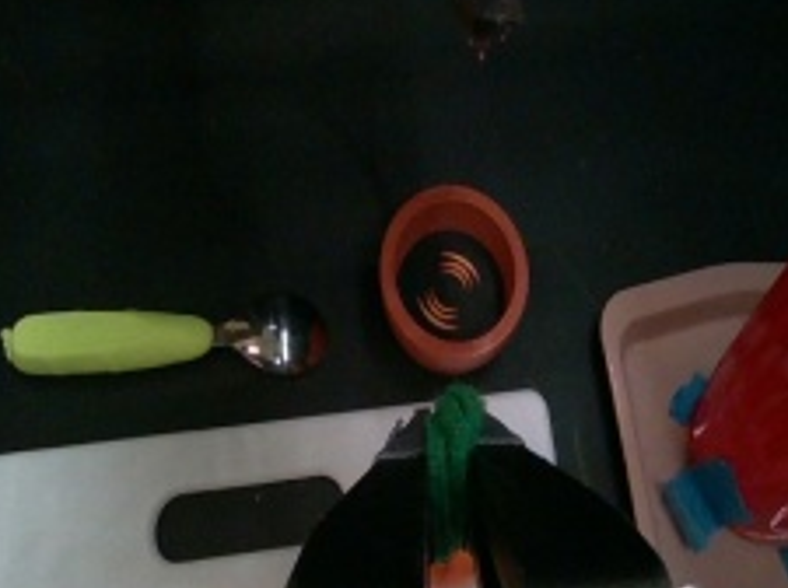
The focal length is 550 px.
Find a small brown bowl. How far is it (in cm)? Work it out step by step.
Location: (453, 264)
Opposite edges: (383, 280), (527, 280)
Apparent size = 527 − 383 = 144 px
Physical size ≈ 6.4 cm
Depth = focal length × physical size / apparent size = 550 × 6.4 / 144 = 24.4 cm
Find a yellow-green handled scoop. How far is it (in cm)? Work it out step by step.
Location: (285, 334)
Opposite edges: (5, 334), (323, 334)
Apparent size = 323 − 5 = 318 px
Physical size ≈ 14.1 cm
Depth = focal length × physical size / apparent size = 550 × 14.1 / 318 = 24.4 cm
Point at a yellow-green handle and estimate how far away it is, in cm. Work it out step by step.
Location: (57, 341)
Opposite edges: (5, 343), (211, 343)
Apparent size = 211 − 5 = 206 px
Physical size ≈ 8.9 cm
Depth = focal length × physical size / apparent size = 550 × 8.9 / 206 = 23.8 cm
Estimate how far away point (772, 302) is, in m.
0.196
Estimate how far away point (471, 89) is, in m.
0.316
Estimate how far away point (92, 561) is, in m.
0.228
